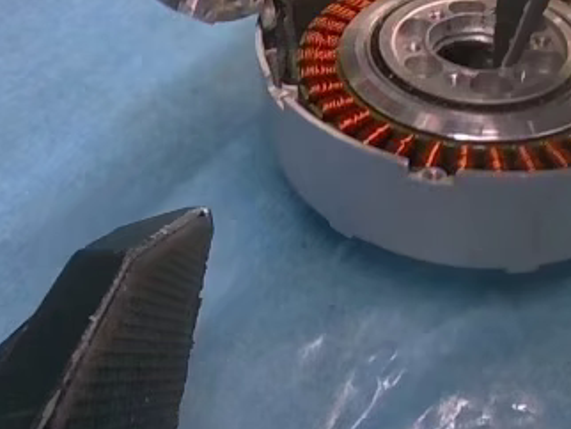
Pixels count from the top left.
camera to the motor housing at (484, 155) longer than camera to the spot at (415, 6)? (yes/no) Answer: No.
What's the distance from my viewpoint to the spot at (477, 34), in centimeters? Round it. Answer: I'd say 15 centimeters.
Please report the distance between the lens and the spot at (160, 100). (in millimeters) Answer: Its depth is about 177 millimeters.
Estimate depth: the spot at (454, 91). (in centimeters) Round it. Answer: Depth: 13 centimeters.
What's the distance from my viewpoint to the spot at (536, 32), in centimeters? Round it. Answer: 14 centimeters.
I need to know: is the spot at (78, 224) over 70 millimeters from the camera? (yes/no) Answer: Yes.
